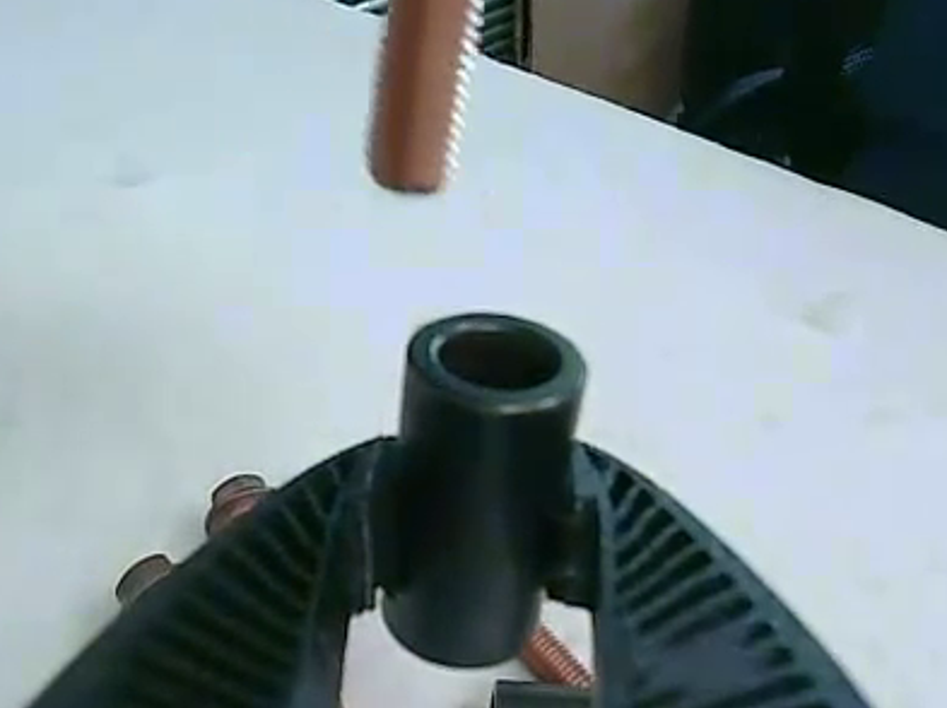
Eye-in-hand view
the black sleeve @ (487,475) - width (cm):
2.0
